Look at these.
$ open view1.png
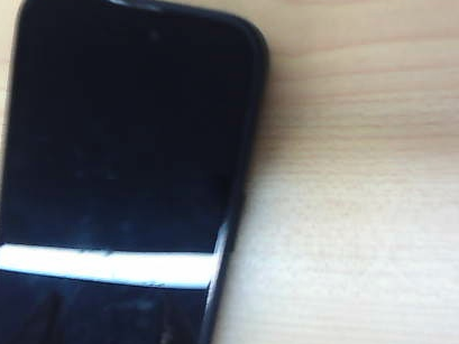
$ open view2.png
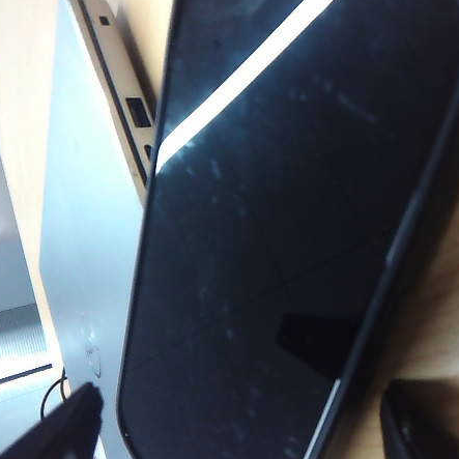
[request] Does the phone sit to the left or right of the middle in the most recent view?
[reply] right
